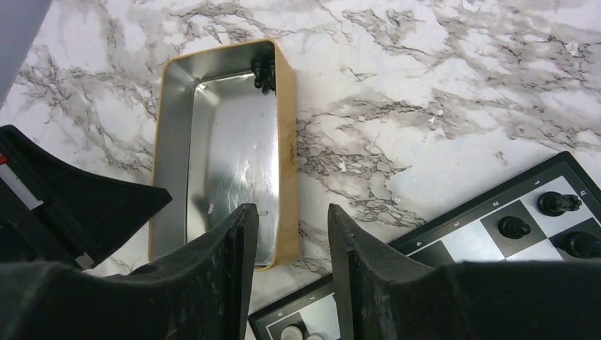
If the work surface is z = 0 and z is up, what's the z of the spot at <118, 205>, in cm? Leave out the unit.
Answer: 8.9
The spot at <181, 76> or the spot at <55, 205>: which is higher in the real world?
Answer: spot at <55, 205>
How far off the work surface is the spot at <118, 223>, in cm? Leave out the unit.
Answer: 9.0
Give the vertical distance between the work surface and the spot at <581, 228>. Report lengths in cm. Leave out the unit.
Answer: 1.7
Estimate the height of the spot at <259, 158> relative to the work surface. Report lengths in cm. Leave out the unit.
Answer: 0.0
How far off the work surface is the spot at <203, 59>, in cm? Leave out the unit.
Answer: 3.2
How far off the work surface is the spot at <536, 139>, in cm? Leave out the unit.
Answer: 0.0
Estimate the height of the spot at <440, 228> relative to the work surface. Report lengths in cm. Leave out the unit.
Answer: 1.5
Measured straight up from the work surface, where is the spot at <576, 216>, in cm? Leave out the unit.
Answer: 1.7
